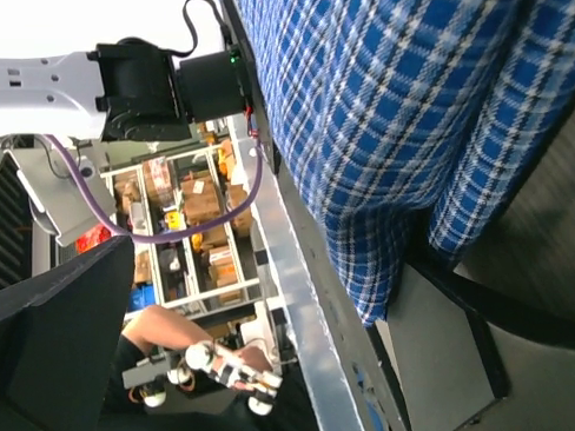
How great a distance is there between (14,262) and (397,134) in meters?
4.35

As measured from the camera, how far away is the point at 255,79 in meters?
0.41

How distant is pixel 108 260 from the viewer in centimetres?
12.3

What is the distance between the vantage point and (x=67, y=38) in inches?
26.84

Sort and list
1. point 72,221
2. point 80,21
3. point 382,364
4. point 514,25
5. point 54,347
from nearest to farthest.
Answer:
point 514,25
point 54,347
point 382,364
point 80,21
point 72,221

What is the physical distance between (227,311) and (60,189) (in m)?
3.93

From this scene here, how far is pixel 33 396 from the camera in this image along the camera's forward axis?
0.275 feet

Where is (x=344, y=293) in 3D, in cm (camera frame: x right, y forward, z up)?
(3.7, 31.0, -5.1)

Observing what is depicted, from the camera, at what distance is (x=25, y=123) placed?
357mm

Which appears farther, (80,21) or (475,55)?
(80,21)

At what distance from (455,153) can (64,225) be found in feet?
2.90

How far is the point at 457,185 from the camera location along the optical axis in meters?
0.10

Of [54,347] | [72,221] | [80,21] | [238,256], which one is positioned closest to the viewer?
[54,347]

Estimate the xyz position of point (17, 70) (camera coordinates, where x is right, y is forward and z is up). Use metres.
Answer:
(-0.211, 0.341, 0.113)

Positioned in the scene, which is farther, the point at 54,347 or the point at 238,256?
the point at 238,256

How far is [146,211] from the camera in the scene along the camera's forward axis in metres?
4.83

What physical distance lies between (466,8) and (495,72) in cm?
1.6

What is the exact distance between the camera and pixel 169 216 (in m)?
4.76

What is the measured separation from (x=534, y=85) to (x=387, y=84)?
2.3 centimetres

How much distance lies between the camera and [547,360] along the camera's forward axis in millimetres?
64

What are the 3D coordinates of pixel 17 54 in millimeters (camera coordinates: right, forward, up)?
(-424, 682, 251)

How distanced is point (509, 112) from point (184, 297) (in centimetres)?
481.2

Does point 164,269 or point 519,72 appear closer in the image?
point 519,72
